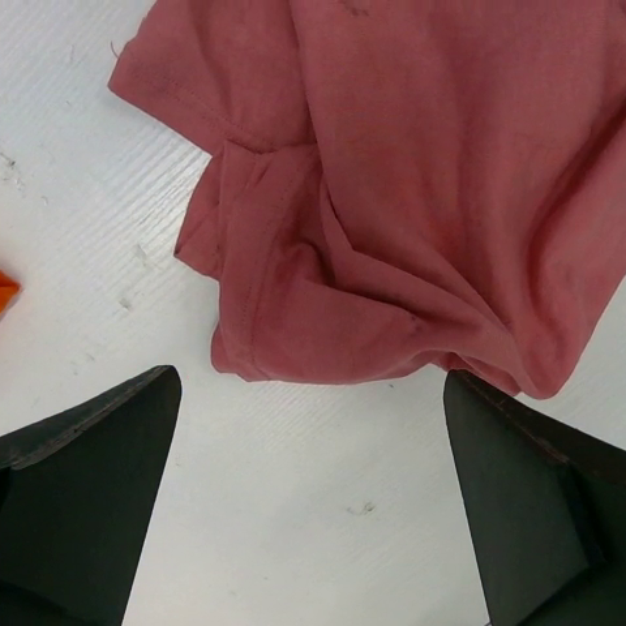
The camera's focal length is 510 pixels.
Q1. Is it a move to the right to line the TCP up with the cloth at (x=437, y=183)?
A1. yes

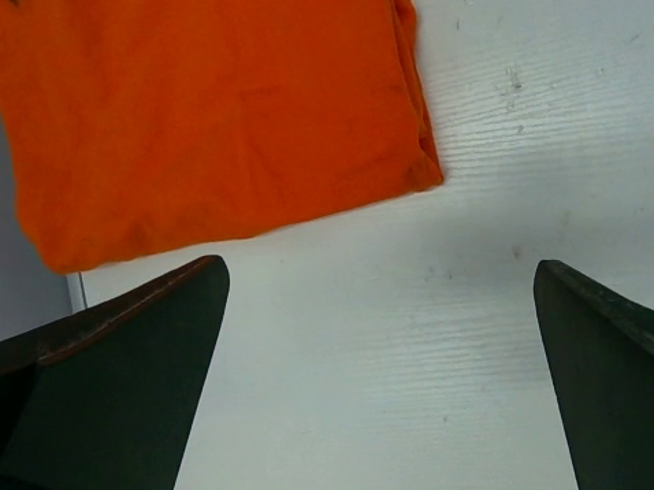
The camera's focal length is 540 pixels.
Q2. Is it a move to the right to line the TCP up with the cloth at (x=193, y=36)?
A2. no

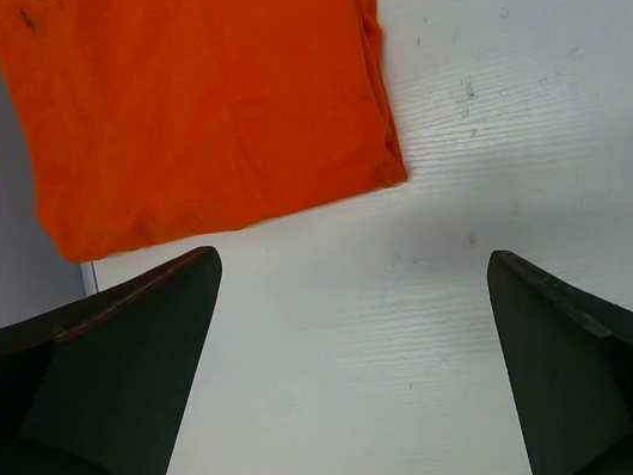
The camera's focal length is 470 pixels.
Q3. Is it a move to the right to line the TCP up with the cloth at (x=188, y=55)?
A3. no

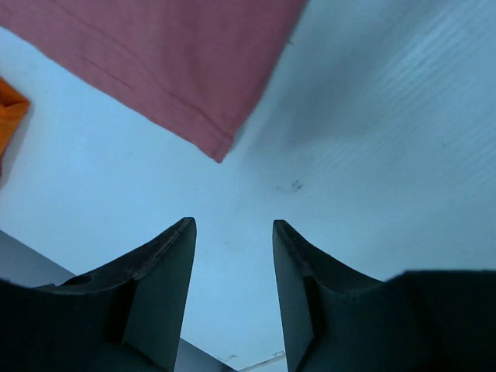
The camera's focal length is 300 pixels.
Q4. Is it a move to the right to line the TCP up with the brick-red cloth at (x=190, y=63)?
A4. no

